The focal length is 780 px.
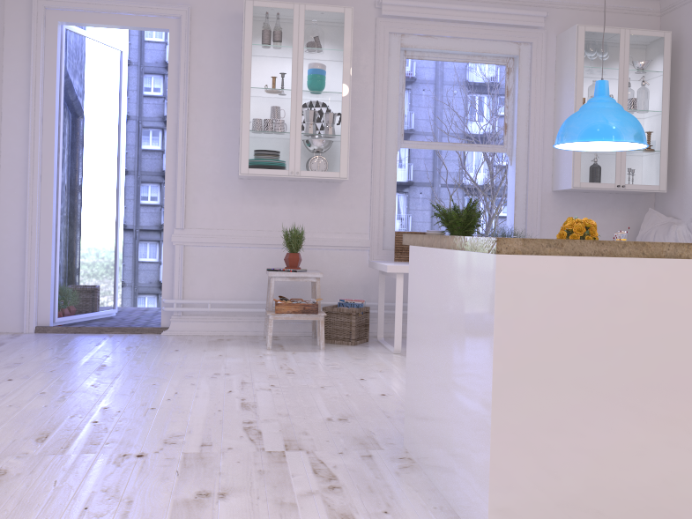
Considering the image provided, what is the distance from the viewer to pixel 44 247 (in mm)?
6046

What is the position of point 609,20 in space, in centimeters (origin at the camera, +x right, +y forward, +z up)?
(225, 657, 204)

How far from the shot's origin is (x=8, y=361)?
15.6 ft

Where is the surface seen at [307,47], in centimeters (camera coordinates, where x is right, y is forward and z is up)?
(-29, 583, 159)

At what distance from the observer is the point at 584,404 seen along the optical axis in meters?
2.13

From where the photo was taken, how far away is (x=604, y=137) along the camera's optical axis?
14.8 ft

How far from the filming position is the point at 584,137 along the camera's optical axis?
455cm

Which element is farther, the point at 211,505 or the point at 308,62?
the point at 308,62

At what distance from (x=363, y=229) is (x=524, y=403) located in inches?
169

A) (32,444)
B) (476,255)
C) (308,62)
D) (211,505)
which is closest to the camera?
(476,255)

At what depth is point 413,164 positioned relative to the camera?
979 cm

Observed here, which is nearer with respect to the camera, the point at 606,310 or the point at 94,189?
the point at 606,310

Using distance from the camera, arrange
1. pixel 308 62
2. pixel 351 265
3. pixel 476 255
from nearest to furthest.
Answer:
pixel 476 255 < pixel 308 62 < pixel 351 265

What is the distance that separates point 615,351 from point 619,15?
5.28 metres

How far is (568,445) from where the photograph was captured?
6.98 feet

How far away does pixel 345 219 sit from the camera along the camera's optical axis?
6.32m

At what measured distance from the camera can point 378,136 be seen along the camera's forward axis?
633cm

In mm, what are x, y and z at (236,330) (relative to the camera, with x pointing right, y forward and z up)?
(-860, 6197, -561)

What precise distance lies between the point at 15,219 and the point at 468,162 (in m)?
5.72

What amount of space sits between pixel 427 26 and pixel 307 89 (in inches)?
49.5

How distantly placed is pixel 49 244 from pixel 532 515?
16.0 feet

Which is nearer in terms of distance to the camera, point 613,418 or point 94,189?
point 613,418

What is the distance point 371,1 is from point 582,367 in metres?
4.81
